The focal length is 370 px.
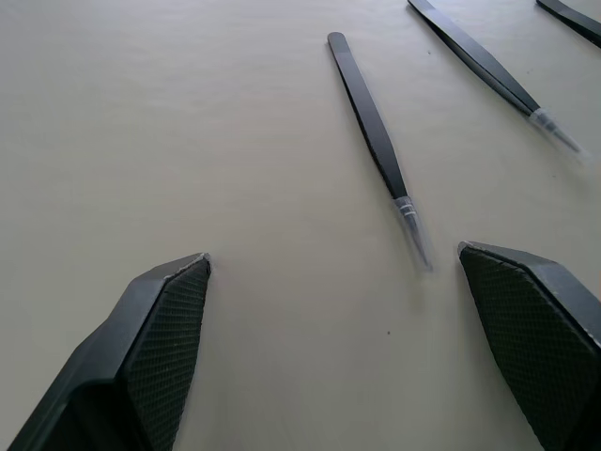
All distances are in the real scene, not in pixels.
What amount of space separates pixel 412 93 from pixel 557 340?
104mm

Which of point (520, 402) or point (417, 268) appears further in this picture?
point (417, 268)

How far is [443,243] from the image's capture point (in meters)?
0.105

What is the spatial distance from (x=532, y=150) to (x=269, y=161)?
0.298 ft

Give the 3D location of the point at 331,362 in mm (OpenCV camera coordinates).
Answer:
(8, 33, 90)

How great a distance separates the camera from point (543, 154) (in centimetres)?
12.5

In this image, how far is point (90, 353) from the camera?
5.8 centimetres

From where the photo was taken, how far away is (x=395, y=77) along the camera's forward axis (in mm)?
145

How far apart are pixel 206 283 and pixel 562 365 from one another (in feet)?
0.259

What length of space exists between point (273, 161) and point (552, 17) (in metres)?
0.155

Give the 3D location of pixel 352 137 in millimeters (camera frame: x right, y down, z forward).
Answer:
(18, -30, 127)

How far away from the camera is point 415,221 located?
0.352 ft

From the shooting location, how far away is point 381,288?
99mm

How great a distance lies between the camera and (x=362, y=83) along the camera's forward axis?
0.140m

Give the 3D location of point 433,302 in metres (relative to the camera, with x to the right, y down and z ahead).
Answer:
(0.035, 0.020, 0.097)

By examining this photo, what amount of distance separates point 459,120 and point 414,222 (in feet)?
0.165

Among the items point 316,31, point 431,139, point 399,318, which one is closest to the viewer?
point 399,318

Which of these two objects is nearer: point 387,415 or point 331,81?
point 387,415

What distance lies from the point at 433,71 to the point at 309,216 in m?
0.085

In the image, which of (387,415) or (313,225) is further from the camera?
(313,225)

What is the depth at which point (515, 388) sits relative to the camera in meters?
0.077

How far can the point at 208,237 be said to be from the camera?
0.349 ft

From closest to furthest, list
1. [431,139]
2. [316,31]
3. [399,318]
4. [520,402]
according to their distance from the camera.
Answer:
[520,402] → [399,318] → [431,139] → [316,31]
